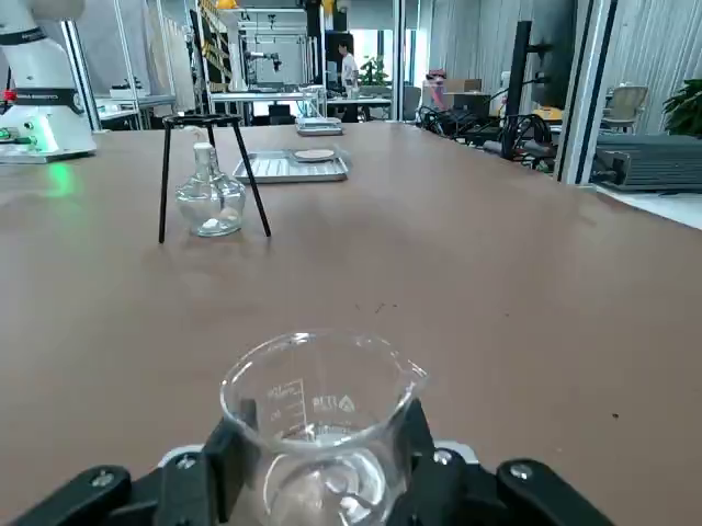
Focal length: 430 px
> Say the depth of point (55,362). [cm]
Somewhere near 26 centimetres.
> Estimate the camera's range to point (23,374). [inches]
Maybe 10 inches.
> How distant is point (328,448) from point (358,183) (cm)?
I'd say 61 centimetres.
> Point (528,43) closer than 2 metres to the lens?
yes
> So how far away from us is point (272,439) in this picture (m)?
Estimated at 0.13 metres.
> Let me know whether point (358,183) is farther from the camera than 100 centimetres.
no
